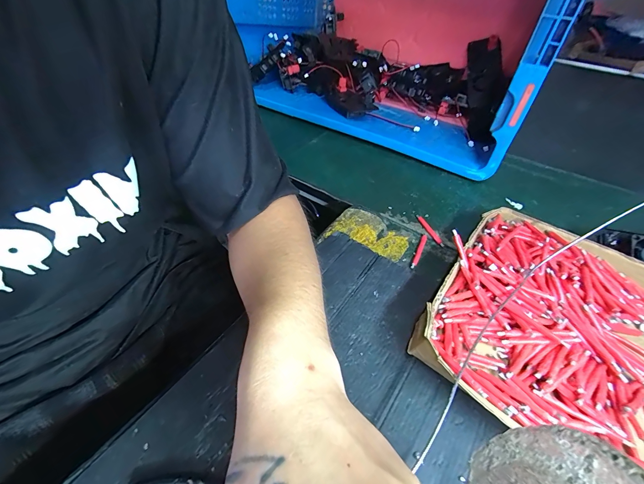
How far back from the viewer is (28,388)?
0.918 feet

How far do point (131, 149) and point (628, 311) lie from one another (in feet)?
1.452

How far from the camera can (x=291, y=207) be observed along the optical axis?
29.9cm

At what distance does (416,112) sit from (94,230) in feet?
1.930

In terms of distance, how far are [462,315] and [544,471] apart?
0.513 feet

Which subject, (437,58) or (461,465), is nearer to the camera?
(461,465)

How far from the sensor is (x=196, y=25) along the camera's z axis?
18.9cm

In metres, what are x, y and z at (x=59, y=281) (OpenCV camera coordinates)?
(-0.218, 0.033, 0.253)

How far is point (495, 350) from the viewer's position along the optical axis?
25.9 cm

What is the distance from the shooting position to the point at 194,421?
22.5cm

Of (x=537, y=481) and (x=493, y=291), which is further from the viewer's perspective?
(x=493, y=291)

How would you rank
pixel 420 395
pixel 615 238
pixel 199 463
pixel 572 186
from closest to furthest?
1. pixel 199 463
2. pixel 420 395
3. pixel 615 238
4. pixel 572 186

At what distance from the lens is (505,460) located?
0.145 meters

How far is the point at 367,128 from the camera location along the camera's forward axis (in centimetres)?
56.0

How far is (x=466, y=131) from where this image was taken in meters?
0.549

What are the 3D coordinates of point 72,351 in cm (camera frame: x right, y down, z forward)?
(-24.0, 10.6, 29.3)

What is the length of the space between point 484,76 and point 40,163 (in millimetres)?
681

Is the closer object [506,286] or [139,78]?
[139,78]

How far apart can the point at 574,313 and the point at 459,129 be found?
39.6cm

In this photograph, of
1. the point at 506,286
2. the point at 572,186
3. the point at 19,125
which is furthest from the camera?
the point at 572,186

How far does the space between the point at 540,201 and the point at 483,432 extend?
13.24 inches

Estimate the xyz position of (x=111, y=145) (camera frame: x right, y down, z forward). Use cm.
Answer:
(-14.0, -6.4, 20.1)

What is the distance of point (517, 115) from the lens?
0.386 meters
